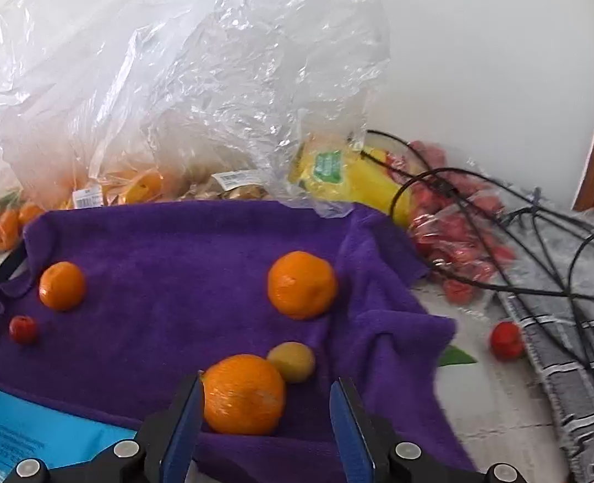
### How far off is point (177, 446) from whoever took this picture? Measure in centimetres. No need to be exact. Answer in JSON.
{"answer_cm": 7}

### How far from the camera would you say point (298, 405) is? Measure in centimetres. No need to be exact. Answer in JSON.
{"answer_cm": 17}

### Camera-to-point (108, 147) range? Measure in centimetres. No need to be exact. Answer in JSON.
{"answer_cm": 27}

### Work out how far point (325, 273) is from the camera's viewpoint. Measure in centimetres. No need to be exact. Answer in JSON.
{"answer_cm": 21}

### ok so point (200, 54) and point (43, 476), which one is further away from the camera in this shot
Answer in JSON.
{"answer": "point (200, 54)"}

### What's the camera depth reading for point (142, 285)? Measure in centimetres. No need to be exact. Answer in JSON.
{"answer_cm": 25}

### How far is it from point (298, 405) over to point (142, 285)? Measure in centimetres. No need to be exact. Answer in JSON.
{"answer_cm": 16}

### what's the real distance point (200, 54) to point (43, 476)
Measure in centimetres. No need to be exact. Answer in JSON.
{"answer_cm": 24}

